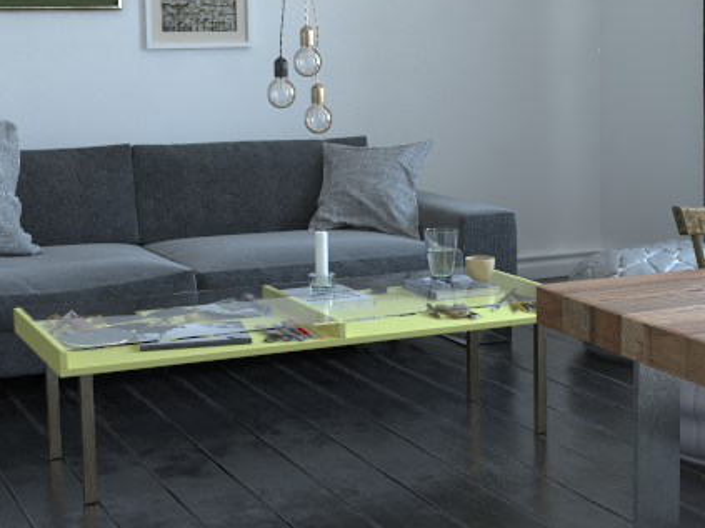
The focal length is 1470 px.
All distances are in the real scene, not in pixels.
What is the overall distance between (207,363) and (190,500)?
4.95ft

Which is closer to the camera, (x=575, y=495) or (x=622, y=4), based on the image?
(x=575, y=495)

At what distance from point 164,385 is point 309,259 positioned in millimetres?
632

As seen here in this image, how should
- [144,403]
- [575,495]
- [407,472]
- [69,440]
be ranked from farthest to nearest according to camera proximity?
[144,403]
[69,440]
[407,472]
[575,495]

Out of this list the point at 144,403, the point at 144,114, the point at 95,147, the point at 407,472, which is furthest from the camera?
the point at 144,114

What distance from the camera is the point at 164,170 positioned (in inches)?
219

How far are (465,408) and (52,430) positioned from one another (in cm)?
119

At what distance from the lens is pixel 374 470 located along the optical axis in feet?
12.7

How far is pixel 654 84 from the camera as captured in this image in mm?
6247

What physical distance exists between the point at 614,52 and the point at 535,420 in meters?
2.85

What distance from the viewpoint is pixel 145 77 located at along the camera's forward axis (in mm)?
5879

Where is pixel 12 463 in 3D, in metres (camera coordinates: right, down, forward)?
(-0.89, 0.52, 4.04)

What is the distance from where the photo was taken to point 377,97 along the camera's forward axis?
246 inches

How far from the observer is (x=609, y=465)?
12.6ft

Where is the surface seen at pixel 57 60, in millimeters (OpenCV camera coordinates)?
(-1120, -783, 5746)

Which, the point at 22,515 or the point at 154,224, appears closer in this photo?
the point at 22,515

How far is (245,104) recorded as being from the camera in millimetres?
6047

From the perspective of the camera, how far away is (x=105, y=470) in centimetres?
394

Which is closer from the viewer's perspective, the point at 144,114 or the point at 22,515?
the point at 22,515

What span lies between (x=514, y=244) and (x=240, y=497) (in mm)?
1933

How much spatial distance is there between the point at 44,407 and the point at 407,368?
1.17 meters

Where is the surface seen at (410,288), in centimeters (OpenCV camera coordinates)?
(46, 19, 1141)

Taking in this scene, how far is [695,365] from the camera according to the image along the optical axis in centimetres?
198
